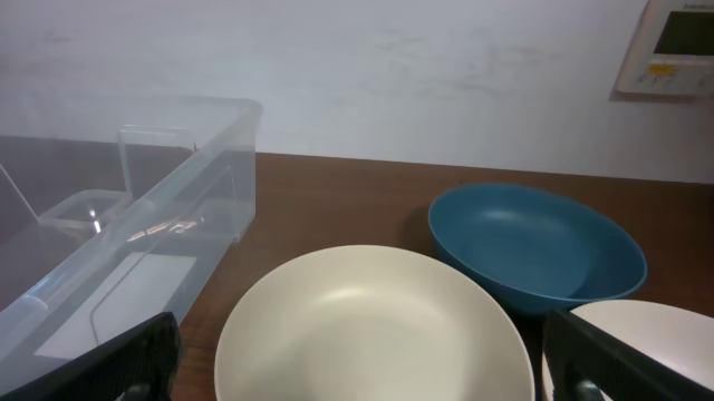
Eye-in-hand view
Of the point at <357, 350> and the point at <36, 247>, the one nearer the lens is the point at <357, 350>.
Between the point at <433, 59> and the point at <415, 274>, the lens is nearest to the point at <415, 274>.
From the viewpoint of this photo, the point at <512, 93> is 0.56 meters away.
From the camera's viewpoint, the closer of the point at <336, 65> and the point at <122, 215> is the point at <122, 215>.
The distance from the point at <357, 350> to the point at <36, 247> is 0.36 meters.
